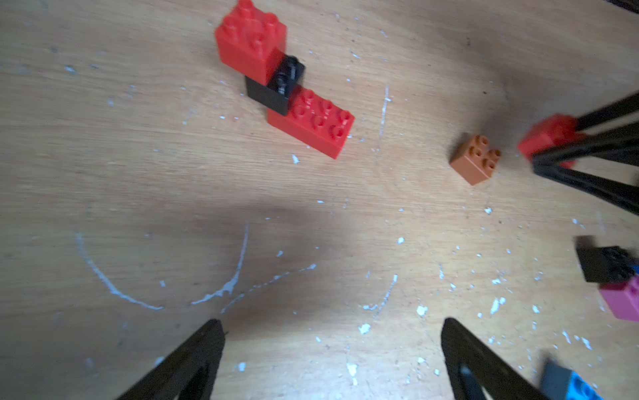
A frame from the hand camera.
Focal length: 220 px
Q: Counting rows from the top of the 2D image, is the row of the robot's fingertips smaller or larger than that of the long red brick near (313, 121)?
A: Larger
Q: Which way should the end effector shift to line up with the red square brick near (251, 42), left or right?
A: left
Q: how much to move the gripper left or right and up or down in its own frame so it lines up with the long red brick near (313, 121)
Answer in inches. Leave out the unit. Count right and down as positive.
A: (-0.4, -2.5)
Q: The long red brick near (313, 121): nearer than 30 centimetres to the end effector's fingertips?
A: Yep
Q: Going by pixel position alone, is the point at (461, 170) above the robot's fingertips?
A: Yep
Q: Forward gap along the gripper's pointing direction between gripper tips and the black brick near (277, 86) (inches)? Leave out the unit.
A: 4.1
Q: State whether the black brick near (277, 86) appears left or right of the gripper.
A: left
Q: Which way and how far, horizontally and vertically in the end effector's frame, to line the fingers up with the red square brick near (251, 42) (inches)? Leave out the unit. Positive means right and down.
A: (-1.7, -4.2)
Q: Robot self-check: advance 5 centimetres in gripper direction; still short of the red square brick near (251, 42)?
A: Yep
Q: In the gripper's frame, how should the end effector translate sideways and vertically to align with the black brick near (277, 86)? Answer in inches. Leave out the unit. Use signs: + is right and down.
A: (-1.3, -3.3)
